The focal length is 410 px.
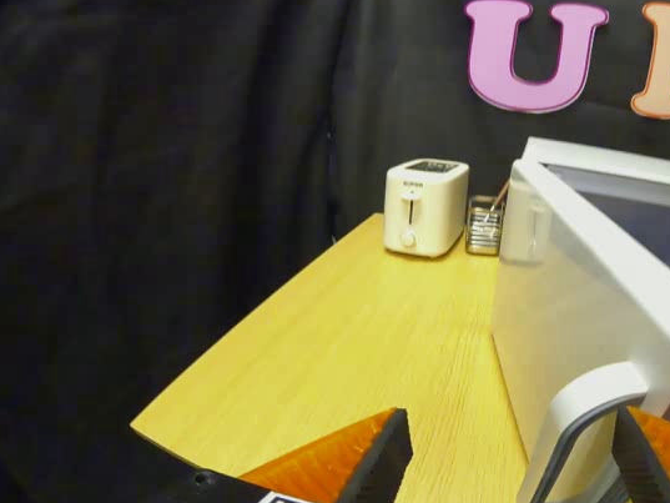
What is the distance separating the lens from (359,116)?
873 mm

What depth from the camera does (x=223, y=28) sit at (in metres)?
0.61

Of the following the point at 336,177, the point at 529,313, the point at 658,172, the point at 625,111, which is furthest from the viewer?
the point at 336,177

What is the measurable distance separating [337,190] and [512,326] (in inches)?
27.02

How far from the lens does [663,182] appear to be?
31.1 centimetres

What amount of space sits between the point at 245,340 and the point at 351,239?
1.215ft

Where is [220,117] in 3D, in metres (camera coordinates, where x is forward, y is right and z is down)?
(0.689, -0.235, -0.262)

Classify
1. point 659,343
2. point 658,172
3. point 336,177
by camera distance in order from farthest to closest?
point 336,177 → point 658,172 → point 659,343

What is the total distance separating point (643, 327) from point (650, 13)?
0.83m

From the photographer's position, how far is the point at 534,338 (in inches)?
10.81

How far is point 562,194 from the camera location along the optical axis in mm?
266

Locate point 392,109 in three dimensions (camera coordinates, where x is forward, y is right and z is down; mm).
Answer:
(860, 110, -365)

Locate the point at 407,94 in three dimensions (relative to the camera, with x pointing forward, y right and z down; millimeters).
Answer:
(832, 137, -399)

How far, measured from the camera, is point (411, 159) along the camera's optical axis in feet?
2.89

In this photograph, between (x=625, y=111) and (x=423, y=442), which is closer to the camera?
(x=423, y=442)

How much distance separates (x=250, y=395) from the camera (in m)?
0.40

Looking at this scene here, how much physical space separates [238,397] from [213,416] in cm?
3.9

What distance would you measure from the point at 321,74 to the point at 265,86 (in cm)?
15.8

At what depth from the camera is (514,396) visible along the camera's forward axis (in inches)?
12.87

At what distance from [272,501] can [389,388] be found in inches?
13.15

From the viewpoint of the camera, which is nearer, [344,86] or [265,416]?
[265,416]

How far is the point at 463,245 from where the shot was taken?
2.489ft
